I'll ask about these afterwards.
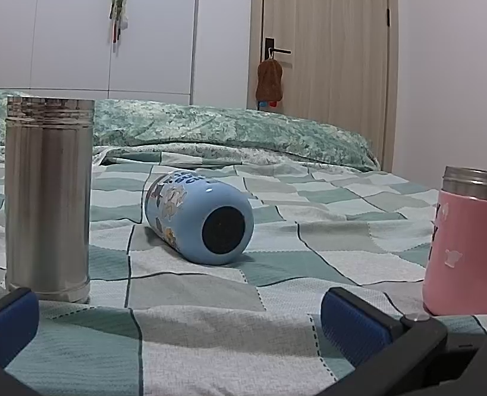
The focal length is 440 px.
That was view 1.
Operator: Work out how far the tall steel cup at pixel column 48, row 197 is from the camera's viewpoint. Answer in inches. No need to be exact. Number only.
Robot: 11
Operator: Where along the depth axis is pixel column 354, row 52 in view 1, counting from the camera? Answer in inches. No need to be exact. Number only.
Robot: 98
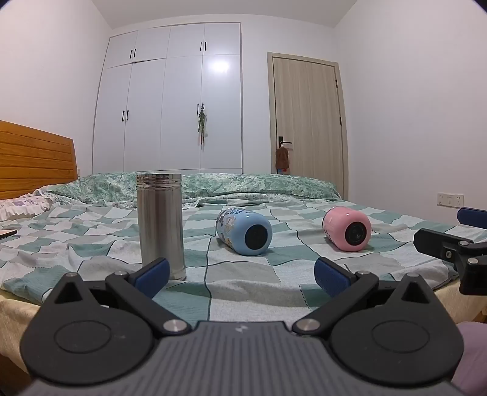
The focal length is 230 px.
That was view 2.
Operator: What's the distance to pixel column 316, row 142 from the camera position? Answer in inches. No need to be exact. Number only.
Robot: 96
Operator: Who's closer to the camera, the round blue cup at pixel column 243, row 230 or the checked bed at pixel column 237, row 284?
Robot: checked bed
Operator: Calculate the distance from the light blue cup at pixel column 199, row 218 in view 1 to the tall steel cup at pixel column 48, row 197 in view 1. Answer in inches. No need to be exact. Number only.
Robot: 6
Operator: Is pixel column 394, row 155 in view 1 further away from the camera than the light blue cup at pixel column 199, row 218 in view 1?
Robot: Yes
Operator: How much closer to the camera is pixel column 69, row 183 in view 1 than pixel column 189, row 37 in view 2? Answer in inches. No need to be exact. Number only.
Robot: 75
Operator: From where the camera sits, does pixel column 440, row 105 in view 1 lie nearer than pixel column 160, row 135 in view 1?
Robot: No
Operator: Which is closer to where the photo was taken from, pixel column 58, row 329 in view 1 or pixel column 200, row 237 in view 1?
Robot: pixel column 58, row 329 in view 1
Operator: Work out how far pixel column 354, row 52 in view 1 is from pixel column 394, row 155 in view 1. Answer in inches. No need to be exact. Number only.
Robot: 27
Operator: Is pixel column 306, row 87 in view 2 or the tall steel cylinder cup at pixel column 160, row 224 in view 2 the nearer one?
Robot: tall steel cylinder cup at pixel column 160, row 224 in view 2
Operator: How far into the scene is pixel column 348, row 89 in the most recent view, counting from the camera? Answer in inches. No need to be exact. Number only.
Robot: 91
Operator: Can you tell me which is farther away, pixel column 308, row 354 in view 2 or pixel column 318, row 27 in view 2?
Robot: pixel column 318, row 27 in view 2
